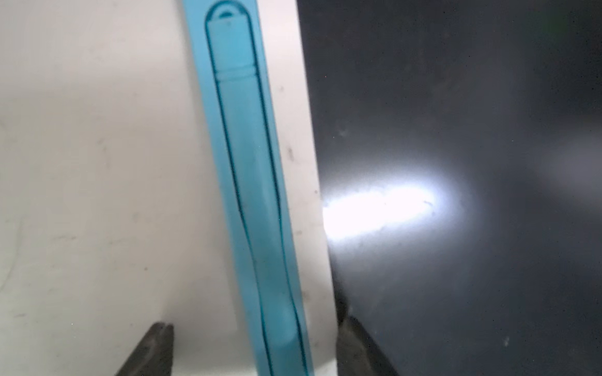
Can you measure the turquoise stylus @ (239, 91) to the surface at (67, 294)?
(A) 4.2 centimeters (B) 2.6 centimeters (C) 6.6 centimeters
Answer: C
What depth would a depth sensor at the camera report for the surface at (384, 266)?
(A) 10.0 centimeters (B) 18.0 centimeters
Answer: A
How far is the turquoise stylus @ (239, 91) from me, looking through this camera?
(A) 3.9 centimeters (B) 7.5 centimeters
Answer: B
